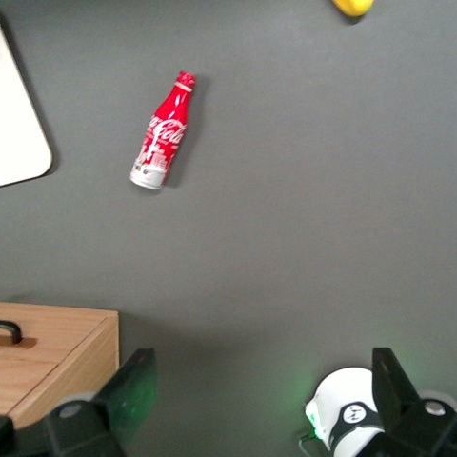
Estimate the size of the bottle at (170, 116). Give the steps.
True size ≈ 19.1 cm
Edge pixels: (143, 186), (188, 73)
Size in the image = sqrt((188 - 143)^2 + (186 - 73)^2) = 122 px
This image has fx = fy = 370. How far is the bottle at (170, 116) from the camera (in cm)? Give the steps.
Depth = focal length * true size / size in the image = 370 * 19.1 / 122 = 57.9 cm
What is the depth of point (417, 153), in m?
0.622
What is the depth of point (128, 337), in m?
0.691
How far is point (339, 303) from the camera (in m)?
0.689
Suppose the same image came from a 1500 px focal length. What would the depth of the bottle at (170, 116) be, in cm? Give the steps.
Depth = focal length * true size / size in the image = 1500 * 19.1 / 122 = 234.8 cm
